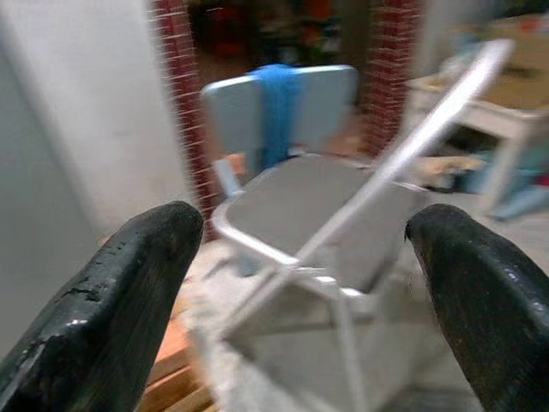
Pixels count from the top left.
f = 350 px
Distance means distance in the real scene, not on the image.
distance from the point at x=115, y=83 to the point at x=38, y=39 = 17 cm
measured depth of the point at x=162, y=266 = 8 cm
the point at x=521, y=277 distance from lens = 6 cm
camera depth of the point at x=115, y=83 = 87 cm
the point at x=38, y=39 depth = 78 cm
